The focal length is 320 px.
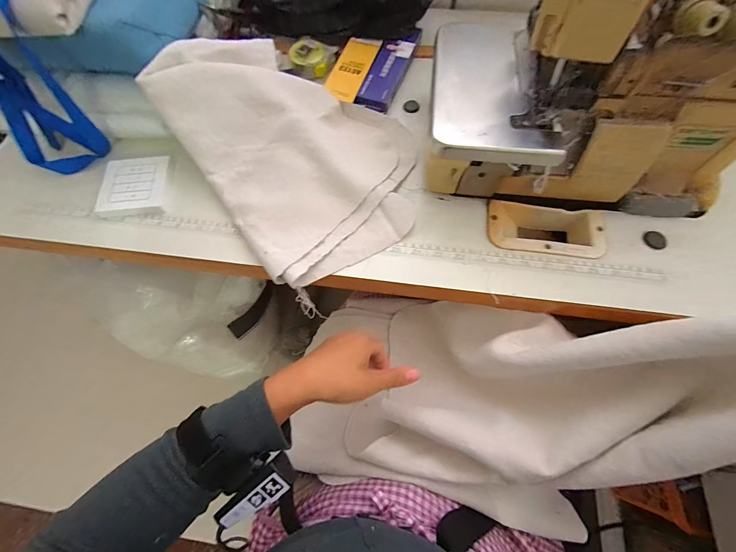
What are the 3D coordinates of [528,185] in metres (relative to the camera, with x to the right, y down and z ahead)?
(0.190, -0.108, 0.374)

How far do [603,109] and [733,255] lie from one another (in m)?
0.230

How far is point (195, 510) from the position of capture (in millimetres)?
275

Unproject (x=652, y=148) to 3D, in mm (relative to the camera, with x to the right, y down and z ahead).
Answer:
(292, -131, 324)

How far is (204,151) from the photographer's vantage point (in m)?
0.398

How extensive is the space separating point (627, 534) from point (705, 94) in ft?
2.152

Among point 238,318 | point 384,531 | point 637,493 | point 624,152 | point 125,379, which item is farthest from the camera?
point 125,379

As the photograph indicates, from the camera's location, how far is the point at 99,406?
5.094 feet

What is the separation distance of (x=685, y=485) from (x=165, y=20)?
0.908 metres

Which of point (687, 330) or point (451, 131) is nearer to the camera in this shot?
point (687, 330)

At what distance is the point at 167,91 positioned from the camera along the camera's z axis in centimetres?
37.5

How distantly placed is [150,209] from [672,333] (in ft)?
1.828

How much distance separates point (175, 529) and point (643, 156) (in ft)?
1.849

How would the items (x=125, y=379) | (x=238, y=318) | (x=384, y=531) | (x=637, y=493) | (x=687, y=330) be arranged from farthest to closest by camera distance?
(x=125, y=379), (x=238, y=318), (x=637, y=493), (x=384, y=531), (x=687, y=330)

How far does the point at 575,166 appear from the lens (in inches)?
13.86

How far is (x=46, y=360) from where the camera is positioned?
1401 millimetres

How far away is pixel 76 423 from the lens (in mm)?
1493

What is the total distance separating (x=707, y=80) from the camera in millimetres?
287

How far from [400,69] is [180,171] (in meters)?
0.357

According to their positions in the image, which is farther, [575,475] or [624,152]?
[624,152]

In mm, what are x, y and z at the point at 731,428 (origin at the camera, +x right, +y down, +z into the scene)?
(248, 104, 216)

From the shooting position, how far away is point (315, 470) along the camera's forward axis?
1.226 feet
